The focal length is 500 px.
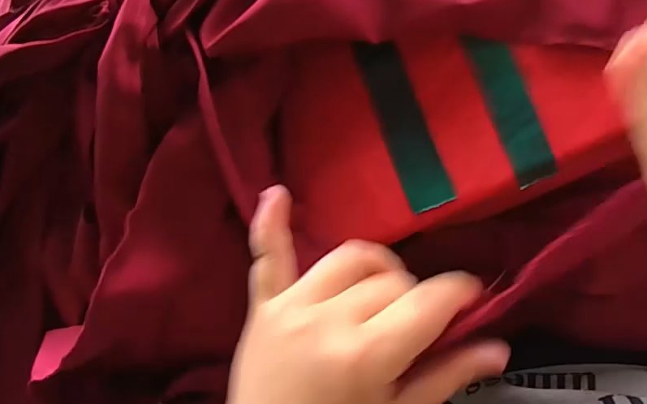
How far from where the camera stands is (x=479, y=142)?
234 mm

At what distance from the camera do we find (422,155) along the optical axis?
0.241 meters

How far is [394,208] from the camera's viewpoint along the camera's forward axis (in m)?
0.243

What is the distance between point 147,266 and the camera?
229mm

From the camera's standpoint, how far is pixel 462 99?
0.779 feet

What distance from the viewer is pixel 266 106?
9.58 inches

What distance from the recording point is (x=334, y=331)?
0.567 feet
